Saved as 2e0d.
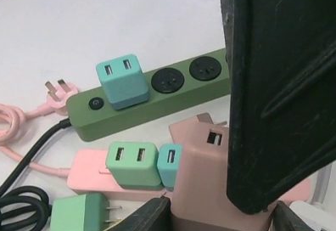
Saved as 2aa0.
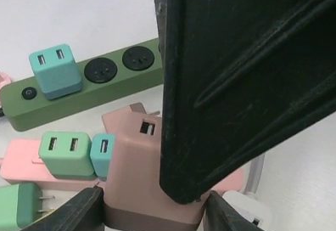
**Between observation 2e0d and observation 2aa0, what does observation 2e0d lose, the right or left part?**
right

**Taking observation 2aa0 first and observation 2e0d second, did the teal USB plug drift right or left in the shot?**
right

